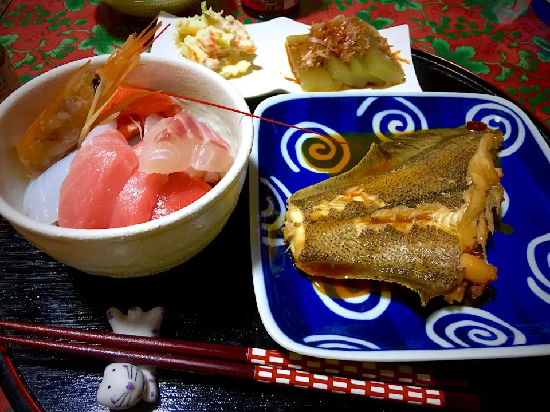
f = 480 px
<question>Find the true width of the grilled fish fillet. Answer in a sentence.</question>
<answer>Edge to edge, the grilled fish fillet spans 0.09 m.</answer>
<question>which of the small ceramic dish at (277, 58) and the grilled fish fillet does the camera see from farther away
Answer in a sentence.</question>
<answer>Of the small ceramic dish at (277, 58) and the grilled fish fillet, the one farther from the camera is the small ceramic dish.</answer>
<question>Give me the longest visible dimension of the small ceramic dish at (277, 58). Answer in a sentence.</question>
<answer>The true length of the small ceramic dish at (277, 58), not its pixel size, is 0.23 m.</answer>
